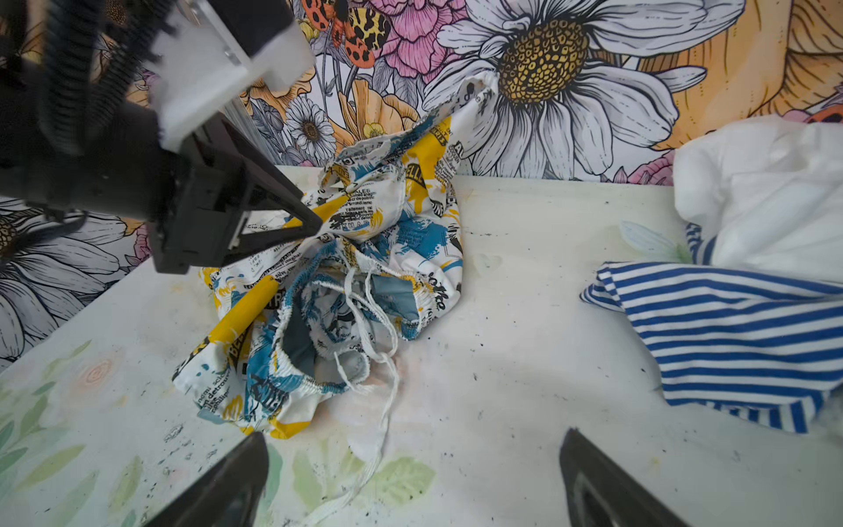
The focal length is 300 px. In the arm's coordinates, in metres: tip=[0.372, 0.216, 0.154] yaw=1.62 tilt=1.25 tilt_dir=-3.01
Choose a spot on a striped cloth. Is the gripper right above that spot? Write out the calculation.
Striped cloth: pixel (742, 333)
Spot straight below the gripper: (462, 518)
Error right in the picture: about 0.178 m
Error up in the picture: about 0.066 m
Picture right, in the arm's axes = (cos(yaw), sin(yaw)) = (cos(1.62), sin(1.62)) = (-0.049, 0.999)
Picture up, in the arm's axes = (-sin(yaw), cos(yaw)) = (-0.999, -0.049)
Move = error right * picture right + error up * picture up = 0.178 * (-0.049, 0.999) + 0.066 * (-0.999, -0.049) = (-0.075, 0.175) m
Goal = tip + move = (0.372, 0.216) + (-0.075, 0.175) = (0.297, 0.391) m
Distance to move = sqrt((-0.075)^2 + 0.175^2) = 0.190 m
Lined up (within 0.02 m)? 0.190 >= 0.02, so no
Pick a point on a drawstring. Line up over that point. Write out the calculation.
Drawstring: pixel (329, 507)
Spot straight below the gripper: (462, 518)
Error right in the picture: about -0.098 m
Error up in the picture: about 0.011 m
Picture right, in the arm's axes = (cos(yaw), sin(yaw)) = (cos(1.62), sin(1.62)) = (-0.049, 0.999)
Picture up, in the arm's axes = (-sin(yaw), cos(yaw)) = (-0.999, -0.049)
Move = error right * picture right + error up * picture up = -0.098 * (-0.049, 0.999) + 0.011 * (-0.999, -0.049) = (-0.006, -0.098) m
Goal = tip + move = (0.372, 0.216) + (-0.006, -0.098) = (0.366, 0.118) m
Distance to move = sqrt((-0.006)^2 + (-0.098)^2) = 0.098 m
Already lined up (within 0.02 m)? 0.098 >= 0.02, so no
